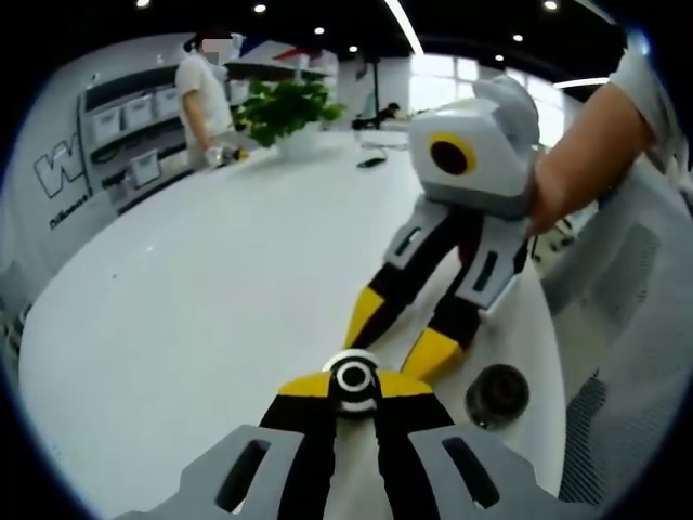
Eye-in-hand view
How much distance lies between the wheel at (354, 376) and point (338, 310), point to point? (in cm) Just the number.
7.1
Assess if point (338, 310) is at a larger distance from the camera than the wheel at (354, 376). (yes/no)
Yes.
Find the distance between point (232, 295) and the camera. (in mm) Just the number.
207
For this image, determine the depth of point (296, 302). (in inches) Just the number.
7.8
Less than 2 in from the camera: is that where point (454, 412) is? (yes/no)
No.
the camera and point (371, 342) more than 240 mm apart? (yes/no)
No.
